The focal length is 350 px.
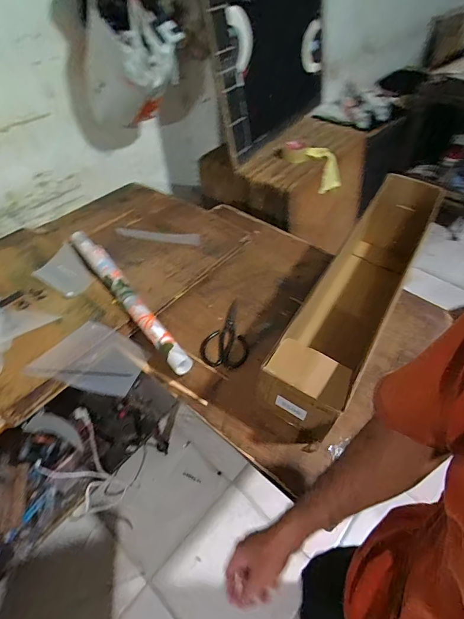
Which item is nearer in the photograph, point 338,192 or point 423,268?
point 338,192

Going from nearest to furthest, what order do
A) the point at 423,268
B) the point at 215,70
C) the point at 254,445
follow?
the point at 254,445 → the point at 215,70 → the point at 423,268

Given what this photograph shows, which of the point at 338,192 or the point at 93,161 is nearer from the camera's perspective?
the point at 93,161

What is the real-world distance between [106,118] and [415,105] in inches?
70.83

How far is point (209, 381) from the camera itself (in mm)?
755

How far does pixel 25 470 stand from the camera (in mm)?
1183

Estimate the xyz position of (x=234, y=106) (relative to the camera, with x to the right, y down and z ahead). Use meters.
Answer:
(0.009, -0.681, 1.168)

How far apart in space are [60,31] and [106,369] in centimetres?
93.7

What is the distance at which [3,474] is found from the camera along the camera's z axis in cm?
115.2

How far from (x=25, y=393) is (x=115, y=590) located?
2.836 ft

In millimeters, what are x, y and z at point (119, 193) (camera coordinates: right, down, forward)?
(-425, -441, 1321)

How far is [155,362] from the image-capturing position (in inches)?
30.97

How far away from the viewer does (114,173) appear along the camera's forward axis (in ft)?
4.417

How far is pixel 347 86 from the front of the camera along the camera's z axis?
198.5cm

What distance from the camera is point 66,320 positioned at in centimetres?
83.6

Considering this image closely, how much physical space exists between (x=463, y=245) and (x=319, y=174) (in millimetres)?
1430

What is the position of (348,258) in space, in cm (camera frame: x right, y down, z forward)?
(33.7, -14.7, 101.1)

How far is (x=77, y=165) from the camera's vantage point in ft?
3.984

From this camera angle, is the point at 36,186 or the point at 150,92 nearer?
the point at 150,92

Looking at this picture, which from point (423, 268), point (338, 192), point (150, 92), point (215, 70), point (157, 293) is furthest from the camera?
point (423, 268)

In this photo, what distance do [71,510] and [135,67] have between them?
1.335 meters

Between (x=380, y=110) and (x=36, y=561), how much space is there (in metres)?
2.626

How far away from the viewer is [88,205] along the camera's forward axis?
1283 millimetres
